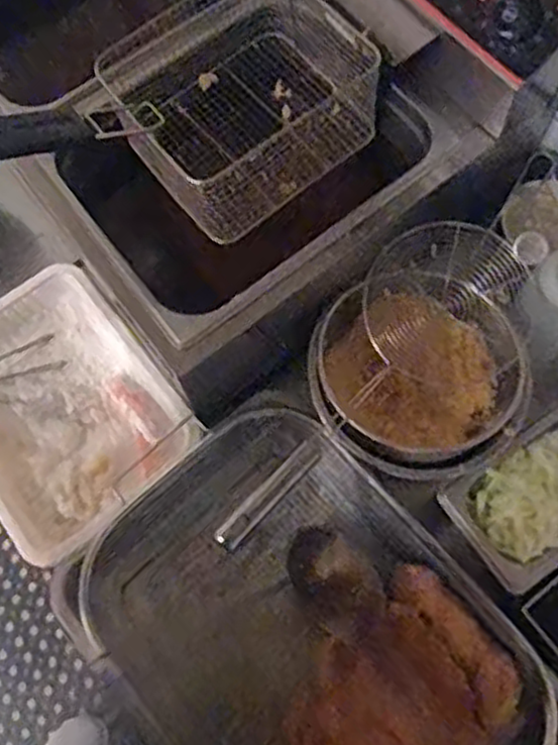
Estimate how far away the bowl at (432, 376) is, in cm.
67.2
